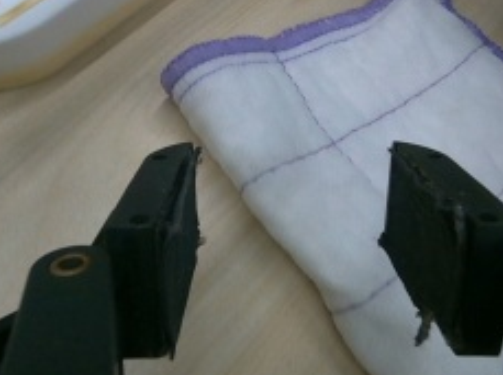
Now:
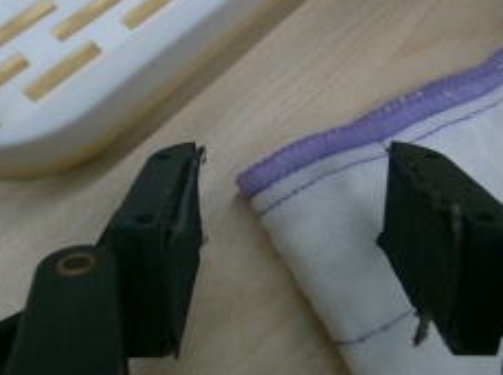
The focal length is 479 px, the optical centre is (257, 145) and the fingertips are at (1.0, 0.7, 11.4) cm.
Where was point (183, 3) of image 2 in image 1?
out of view
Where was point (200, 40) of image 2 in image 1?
out of view
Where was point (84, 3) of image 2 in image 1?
out of view
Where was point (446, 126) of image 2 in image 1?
[328, 44]
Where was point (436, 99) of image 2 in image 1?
[318, 25]
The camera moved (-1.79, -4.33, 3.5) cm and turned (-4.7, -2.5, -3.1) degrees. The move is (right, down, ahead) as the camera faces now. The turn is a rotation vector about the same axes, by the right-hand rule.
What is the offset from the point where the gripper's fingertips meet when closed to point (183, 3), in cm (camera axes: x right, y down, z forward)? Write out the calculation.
Match in image 1: out of view, so can't triangulate
Estimated depth ≈ 11.9 cm
Right of the camera = (x - centre x) · depth / focal length = (183 - 257) · 11.9 / 479 = -1.8 cm
Down from the camera = (y - centre y) · depth / focal length = (3 - 145) · 11.9 / 479 = -3.5 cm
From the fingertips = (right, down, depth) - fingertips = (-1.8, -3.5, 11.9) - (1.0, 0.7, 11.4) = (-2.8, -4.2, 0.5) cm
Between the fingers? no
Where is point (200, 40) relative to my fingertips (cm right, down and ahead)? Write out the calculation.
Match in image 1: out of view, so can't triangulate
Estimated depth ≈ 12.5 cm
Right of the camera = (x - centre x) · depth / focal length = (200 - 257) · 12.5 / 479 = -1.5 cm
Down from the camera = (y - centre y) · depth / focal length = (40 - 145) · 12.5 / 479 = -2.7 cm
From the fingertips = (right, down, depth) - fingertips = (-1.5, -2.7, 12.5) - (1.0, 0.7, 11.4) = (-2.5, -3.4, 1.1) cm
Between the fingers? no
